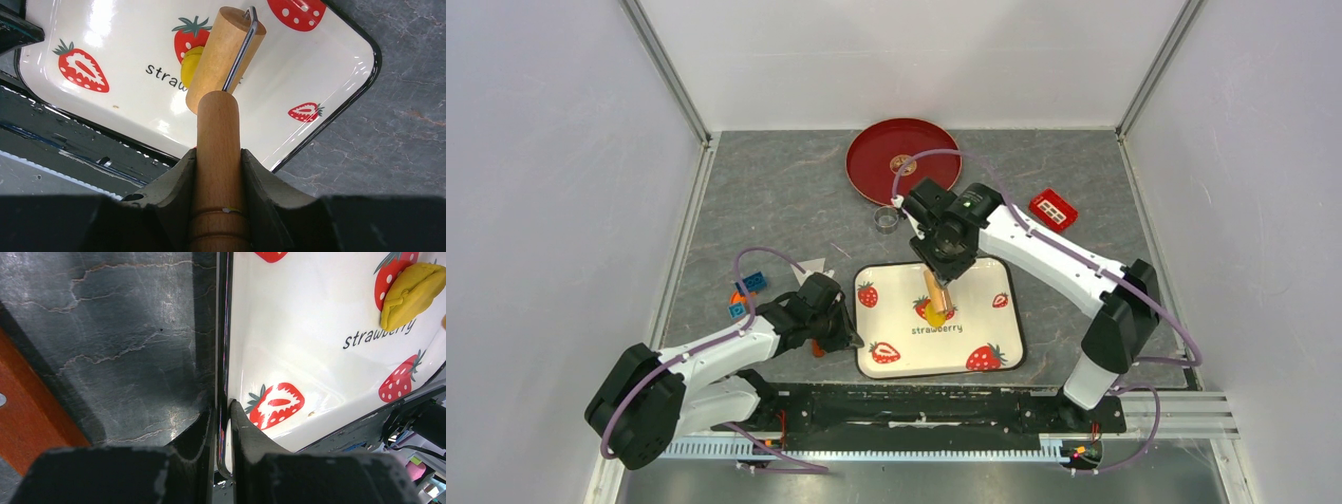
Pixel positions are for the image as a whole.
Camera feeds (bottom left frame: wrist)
Q1. Estimate depth: the dough at column 411, row 294.
A1. It's 6.7 in away.

Q2. The surface at column 277, row 402 — depth?
A2. I'd say 7.2 in.

Q3. Who's closer to the camera, the surface at column 14, row 470 or the surface at column 309, row 480?
A3. The surface at column 309, row 480 is nearer.

Q4. Can you tell if the surface at column 247, row 412 is closer to the camera than the surface at column 281, row 493?
A4. No

Q5. i need the depth for the surface at column 81, row 294
A5. That's 3.4 in.

